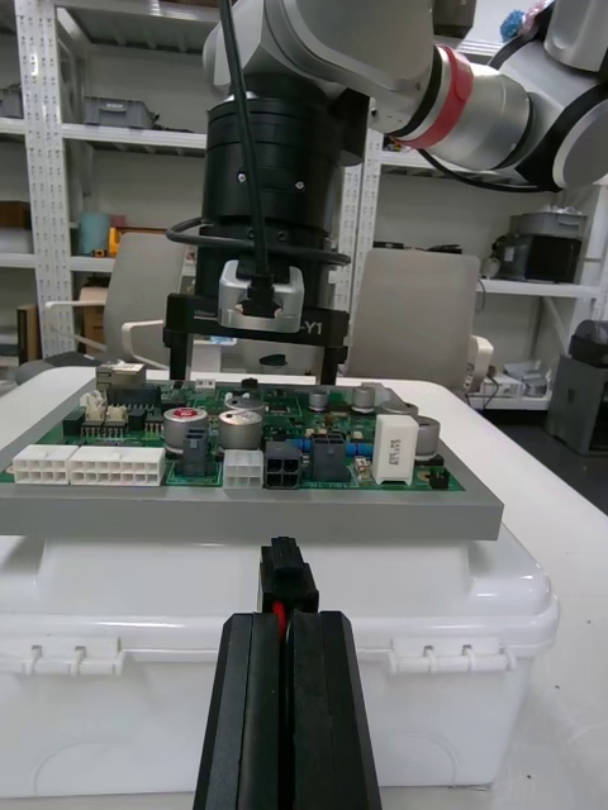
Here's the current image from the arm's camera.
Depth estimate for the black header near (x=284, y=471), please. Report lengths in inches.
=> Maybe 7.1in.
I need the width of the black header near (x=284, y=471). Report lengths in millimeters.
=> Something like 14mm.
